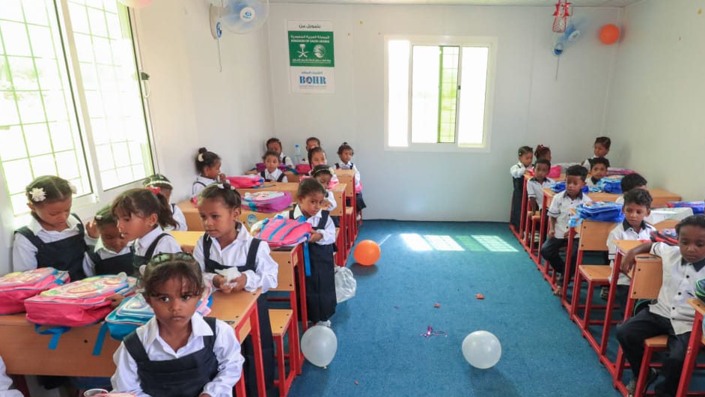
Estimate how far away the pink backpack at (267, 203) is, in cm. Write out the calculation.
Edges: (241, 201), (292, 201)
Real size ≈ 40.5 cm
Size in pixels = 292 - 241 = 51 px
Focal length ≈ 450 px
Depth = focal length · real size / size in pixels = 450 · 40.5 / 51 = 357.4 cm
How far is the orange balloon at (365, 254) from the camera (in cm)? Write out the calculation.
Edges: (353, 253), (380, 253)
Real size ≈ 27.8 cm
Size in pixels = 380 - 353 = 27 px
Depth = focal length · real size / size in pixels = 450 · 27.8 / 27 = 463.3 cm
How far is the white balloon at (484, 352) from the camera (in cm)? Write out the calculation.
Edges: (461, 349), (502, 349)
Real size ≈ 25.3 cm
Size in pixels = 502 - 461 = 41 px
Depth = focal length · real size / size in pixels = 450 · 25.3 / 41 = 277.7 cm
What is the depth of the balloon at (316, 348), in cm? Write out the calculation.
Edges: (320, 324), (320, 368)
Real size ≈ 26.7 cm
Size in pixels = 368 - 324 = 44 px
Depth = focal length · real size / size in pixels = 450 · 26.7 / 44 = 273.1 cm
